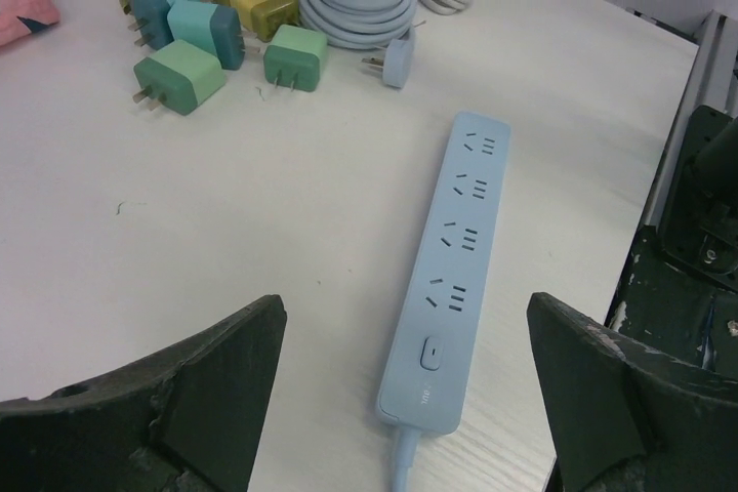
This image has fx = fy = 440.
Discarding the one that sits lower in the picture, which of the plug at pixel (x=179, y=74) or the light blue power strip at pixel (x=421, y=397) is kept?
the plug
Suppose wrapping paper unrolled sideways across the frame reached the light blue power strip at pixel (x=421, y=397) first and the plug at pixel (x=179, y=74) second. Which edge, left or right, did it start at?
right
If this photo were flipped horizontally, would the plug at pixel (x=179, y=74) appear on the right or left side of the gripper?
right
